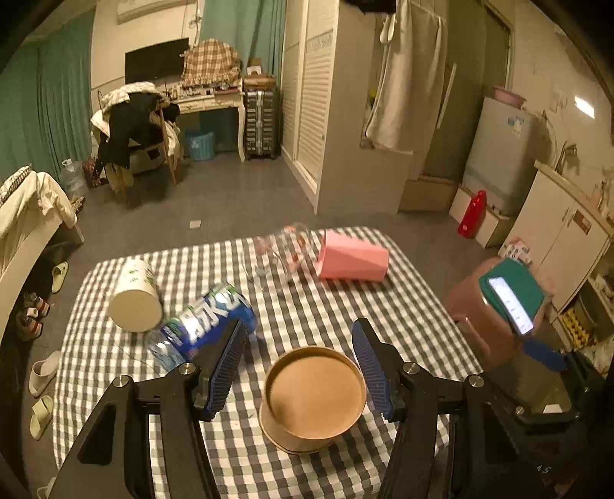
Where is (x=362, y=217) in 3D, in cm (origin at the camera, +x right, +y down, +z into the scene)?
(41.6, -29.8, 148.8)

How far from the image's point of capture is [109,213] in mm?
1405

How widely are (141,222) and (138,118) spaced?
702mm

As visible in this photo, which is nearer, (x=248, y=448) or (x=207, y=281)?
(x=248, y=448)

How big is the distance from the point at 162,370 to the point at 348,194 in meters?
1.366

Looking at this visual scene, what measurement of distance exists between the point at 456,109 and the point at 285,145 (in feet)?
5.268

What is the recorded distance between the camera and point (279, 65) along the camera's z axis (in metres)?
1.839

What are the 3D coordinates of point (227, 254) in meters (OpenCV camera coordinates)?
(-0.114, -0.014, 0.371)

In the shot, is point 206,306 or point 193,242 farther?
point 193,242

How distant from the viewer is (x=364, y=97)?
97.1cm

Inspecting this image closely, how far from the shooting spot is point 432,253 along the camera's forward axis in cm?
127.6

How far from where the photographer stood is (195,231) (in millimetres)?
1277

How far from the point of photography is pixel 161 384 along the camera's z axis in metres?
0.065

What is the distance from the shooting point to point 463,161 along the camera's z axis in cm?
139.5

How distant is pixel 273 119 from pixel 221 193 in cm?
95.0

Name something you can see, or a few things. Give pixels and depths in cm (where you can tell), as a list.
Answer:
- brown paper cup [315, 399]: 14.8 cm
- checked tablecloth [292, 307]: 30.7 cm
- clear glass jug [280, 253]
- blue-labelled water bottle [203, 326]
- white paper cup [134, 296]: 22.3 cm
- pink box [351, 261]: 31.6 cm

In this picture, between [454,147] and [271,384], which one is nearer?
[271,384]

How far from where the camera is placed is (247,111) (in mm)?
1825
